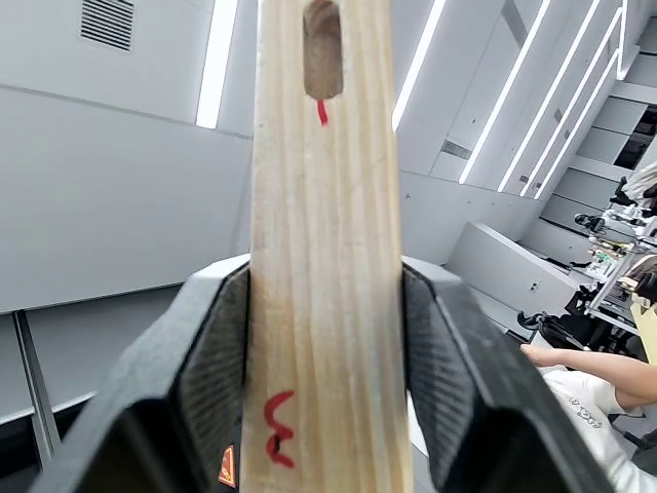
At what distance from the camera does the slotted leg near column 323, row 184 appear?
8.4 cm.
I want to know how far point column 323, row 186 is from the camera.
8.4 cm.
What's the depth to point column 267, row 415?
7.7 cm.
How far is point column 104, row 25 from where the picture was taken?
110.4 cm.
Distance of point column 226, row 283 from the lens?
7.4 cm.
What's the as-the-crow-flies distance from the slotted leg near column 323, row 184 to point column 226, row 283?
3.6 cm.
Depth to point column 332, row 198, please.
8.4 cm.
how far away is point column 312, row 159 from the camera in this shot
8.5 cm.
